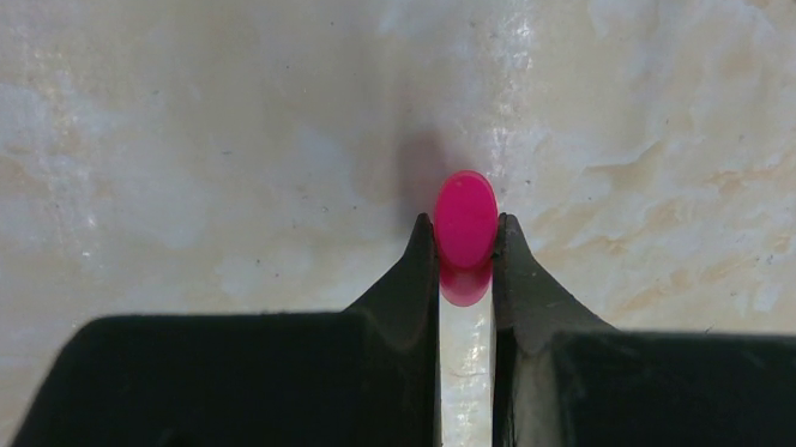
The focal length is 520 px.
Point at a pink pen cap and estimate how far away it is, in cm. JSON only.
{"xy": [464, 217], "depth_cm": 12.5}
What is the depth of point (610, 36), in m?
0.146
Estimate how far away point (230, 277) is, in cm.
14.1
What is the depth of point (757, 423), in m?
0.031
